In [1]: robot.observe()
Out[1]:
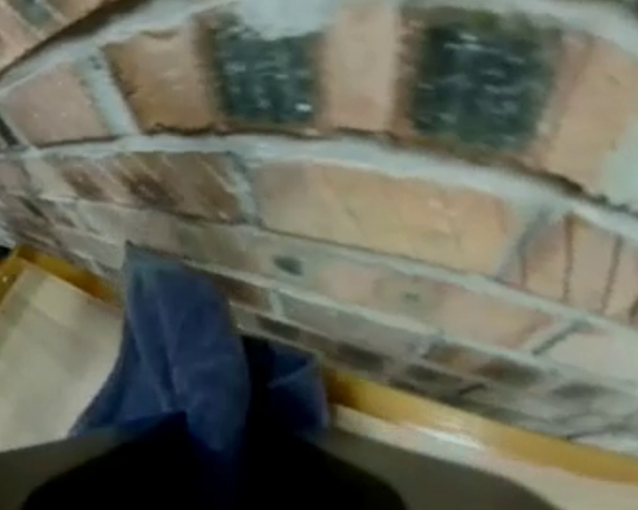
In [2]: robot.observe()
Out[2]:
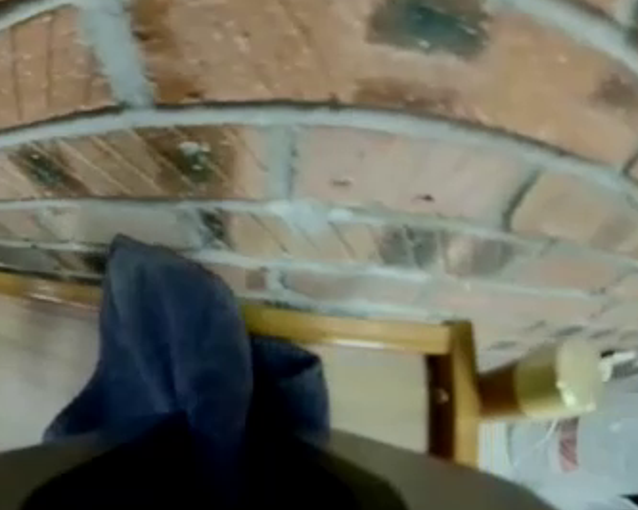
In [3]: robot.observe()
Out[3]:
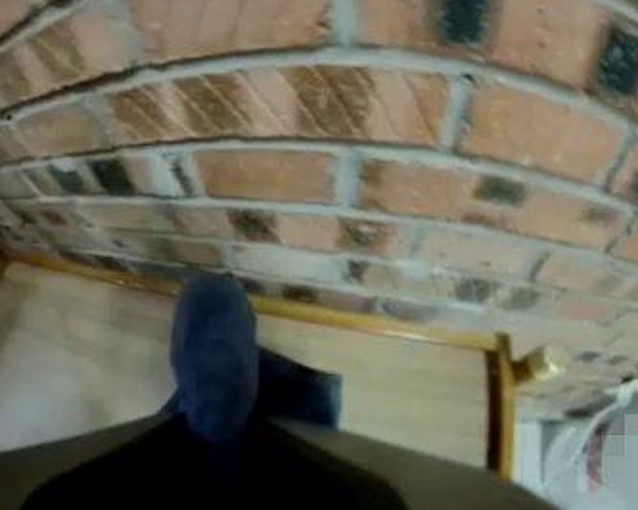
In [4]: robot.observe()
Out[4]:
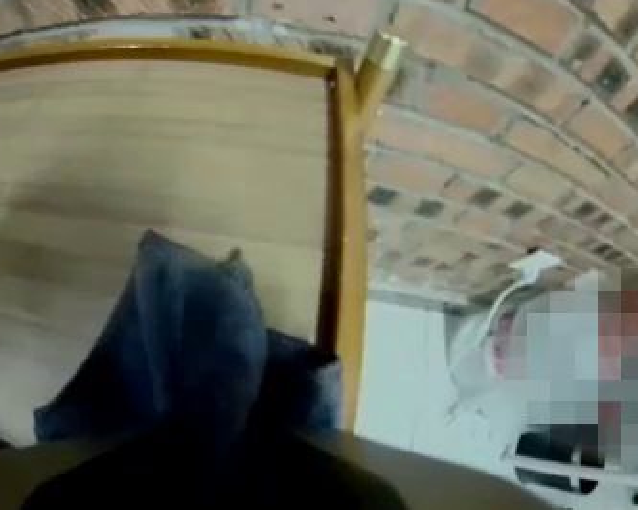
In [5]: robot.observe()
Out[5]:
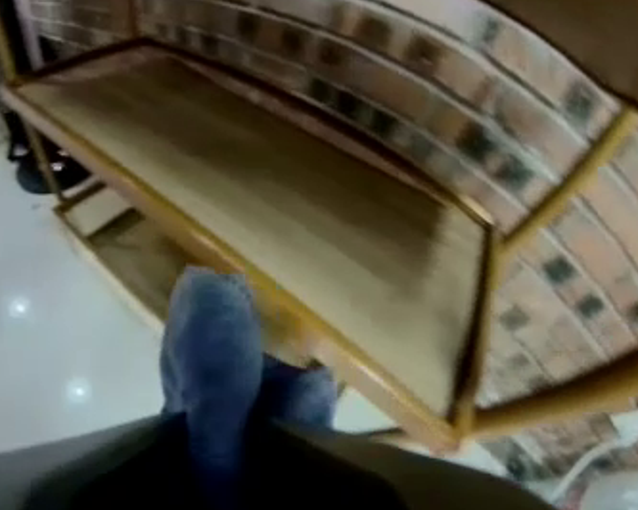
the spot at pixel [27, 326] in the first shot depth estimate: 12 centimetres
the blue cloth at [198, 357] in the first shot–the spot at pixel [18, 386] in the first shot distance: 14 centimetres
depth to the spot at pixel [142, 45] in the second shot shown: 8 centimetres
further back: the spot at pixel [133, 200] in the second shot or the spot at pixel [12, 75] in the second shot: the spot at pixel [133, 200] in the second shot
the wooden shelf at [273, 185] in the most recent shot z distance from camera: 29 centimetres
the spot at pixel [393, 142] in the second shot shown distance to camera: 13 centimetres
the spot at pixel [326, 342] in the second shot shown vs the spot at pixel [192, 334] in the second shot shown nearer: the spot at pixel [192, 334] in the second shot shown
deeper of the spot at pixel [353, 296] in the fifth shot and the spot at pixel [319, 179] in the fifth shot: the spot at pixel [319, 179] in the fifth shot
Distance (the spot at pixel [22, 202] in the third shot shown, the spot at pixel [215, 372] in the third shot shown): 42 centimetres
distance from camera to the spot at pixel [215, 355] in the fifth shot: 9 centimetres
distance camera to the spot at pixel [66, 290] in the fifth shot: 49 centimetres
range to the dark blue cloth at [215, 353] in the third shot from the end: 9 centimetres
